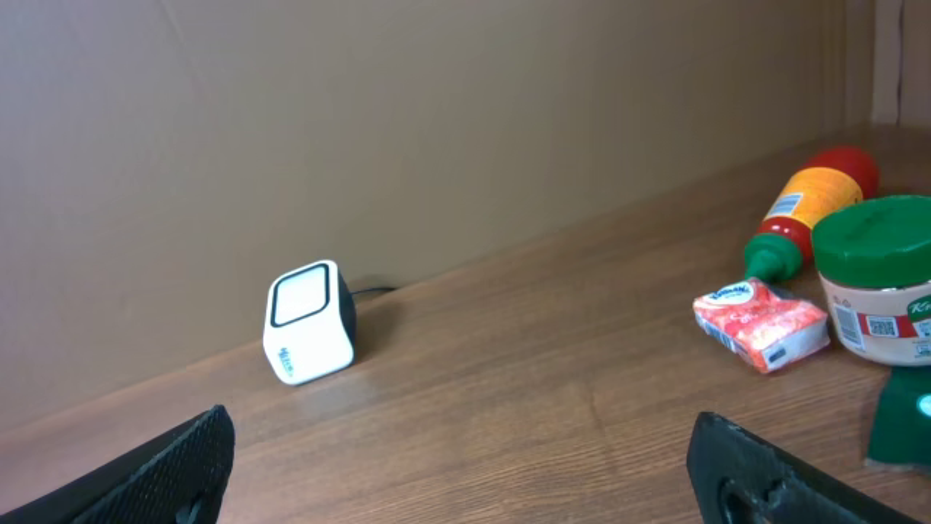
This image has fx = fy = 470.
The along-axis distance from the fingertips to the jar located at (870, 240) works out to 0.18 m.
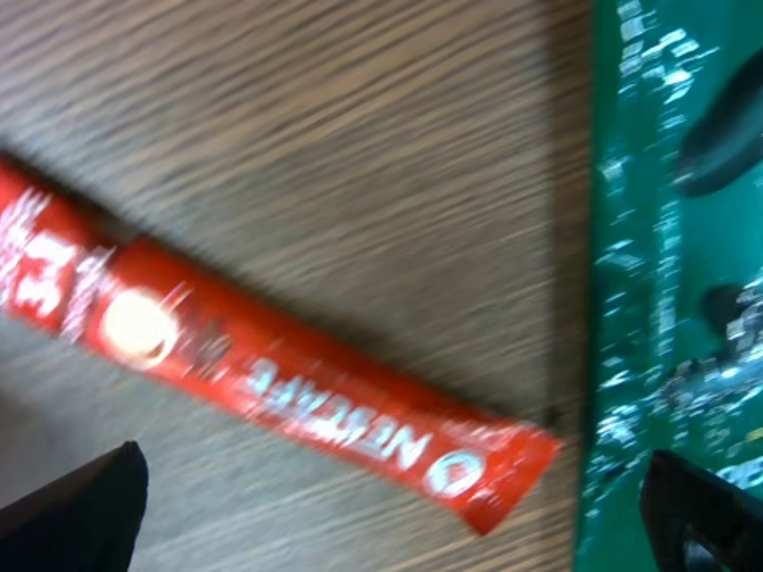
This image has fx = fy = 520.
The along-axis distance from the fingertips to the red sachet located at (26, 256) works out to 0.03 m.
